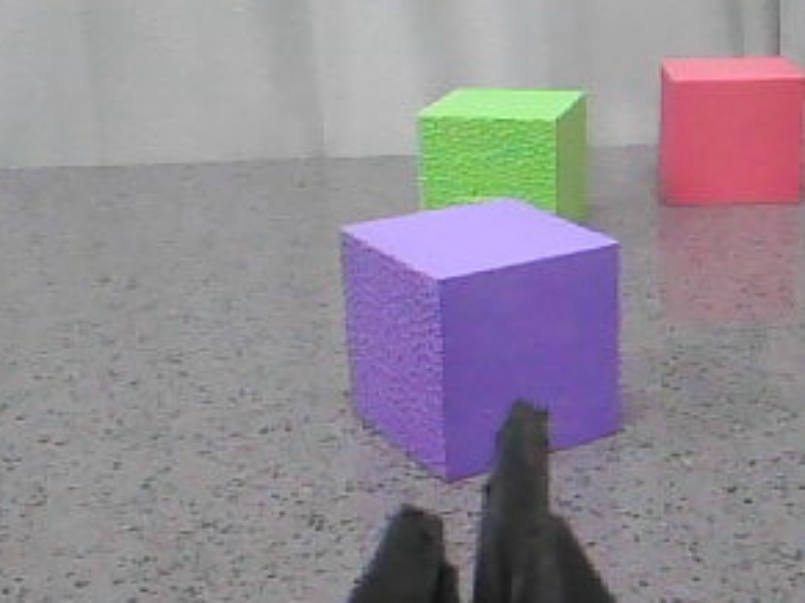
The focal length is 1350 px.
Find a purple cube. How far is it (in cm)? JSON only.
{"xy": [479, 302], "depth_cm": 36.0}
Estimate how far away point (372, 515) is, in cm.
35.5
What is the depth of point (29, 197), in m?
0.684
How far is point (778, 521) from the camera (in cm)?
34.7
